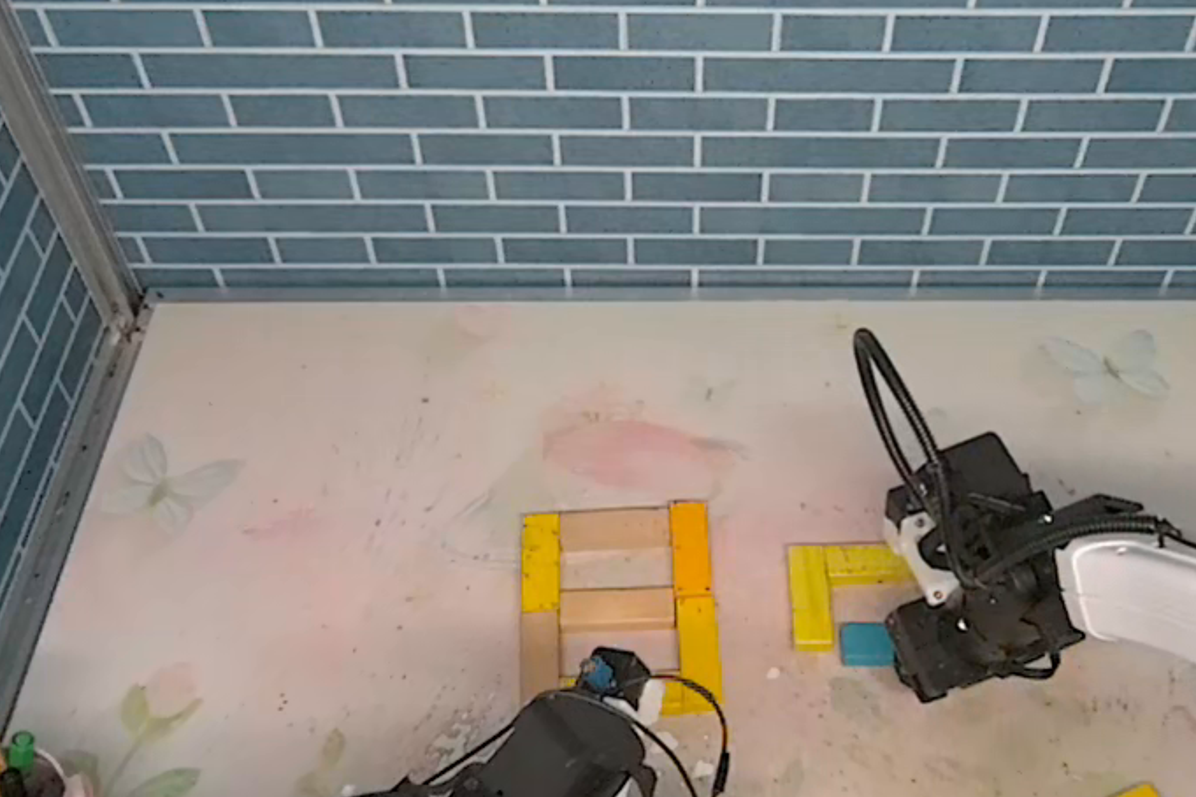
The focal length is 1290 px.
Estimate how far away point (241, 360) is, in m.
1.194
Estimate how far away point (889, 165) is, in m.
1.160
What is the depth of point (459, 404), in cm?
115.8
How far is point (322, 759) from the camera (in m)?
0.944
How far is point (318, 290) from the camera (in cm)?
129.1
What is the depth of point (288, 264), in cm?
125.3
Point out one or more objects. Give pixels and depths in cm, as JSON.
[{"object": "yellow block", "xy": [699, 632], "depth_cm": 99.4}, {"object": "tan wooden block diagonal", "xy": [578, 604], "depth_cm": 101.1}, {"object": "tan wooden block", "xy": [583, 531], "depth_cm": 105.6}, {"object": "yellow block", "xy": [541, 536], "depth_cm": 104.4}, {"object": "tan wooden block", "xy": [543, 641], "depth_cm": 98.9}]
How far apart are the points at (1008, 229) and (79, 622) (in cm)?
87.5
